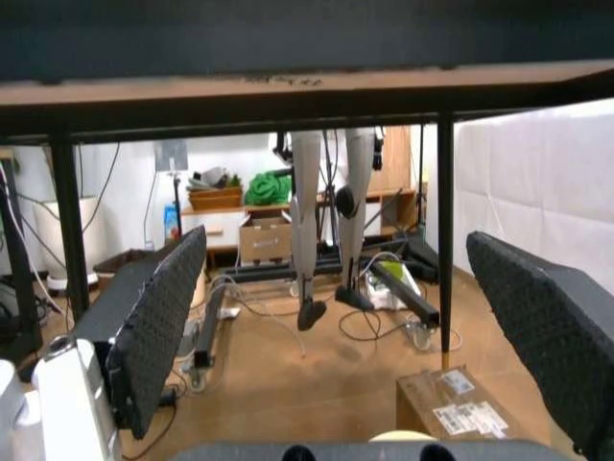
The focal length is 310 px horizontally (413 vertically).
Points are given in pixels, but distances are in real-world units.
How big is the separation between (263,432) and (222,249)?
1.437m

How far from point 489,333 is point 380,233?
1.143 metres

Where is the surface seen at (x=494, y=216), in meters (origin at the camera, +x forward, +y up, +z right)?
(1.678, 0.068, 1.034)

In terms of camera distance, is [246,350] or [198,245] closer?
[198,245]

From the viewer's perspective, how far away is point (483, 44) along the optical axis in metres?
0.238

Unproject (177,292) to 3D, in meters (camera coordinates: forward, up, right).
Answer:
(0.095, -0.014, -0.039)

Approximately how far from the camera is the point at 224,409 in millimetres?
1134

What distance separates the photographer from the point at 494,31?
23.5 cm

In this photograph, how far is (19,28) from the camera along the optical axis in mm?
192

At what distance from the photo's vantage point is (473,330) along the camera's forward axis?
59.43 inches

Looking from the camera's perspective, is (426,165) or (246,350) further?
(426,165)

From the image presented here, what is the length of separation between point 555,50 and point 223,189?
2.175 metres

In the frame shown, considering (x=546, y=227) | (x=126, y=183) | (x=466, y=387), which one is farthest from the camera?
(x=126, y=183)

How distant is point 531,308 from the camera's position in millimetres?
94

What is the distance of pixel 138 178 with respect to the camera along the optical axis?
2.486 meters

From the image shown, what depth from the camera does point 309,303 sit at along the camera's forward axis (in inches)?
47.53

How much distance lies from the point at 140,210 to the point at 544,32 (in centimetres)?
273.1

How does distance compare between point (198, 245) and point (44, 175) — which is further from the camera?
point (44, 175)

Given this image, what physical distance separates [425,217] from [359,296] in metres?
1.403

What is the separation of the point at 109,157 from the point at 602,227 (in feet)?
9.784

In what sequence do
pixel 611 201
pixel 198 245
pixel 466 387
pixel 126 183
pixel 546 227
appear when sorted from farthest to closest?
pixel 126 183
pixel 546 227
pixel 611 201
pixel 466 387
pixel 198 245

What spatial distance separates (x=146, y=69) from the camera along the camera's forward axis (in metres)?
0.212

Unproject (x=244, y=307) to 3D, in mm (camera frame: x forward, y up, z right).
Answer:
(1859, -333, -356)
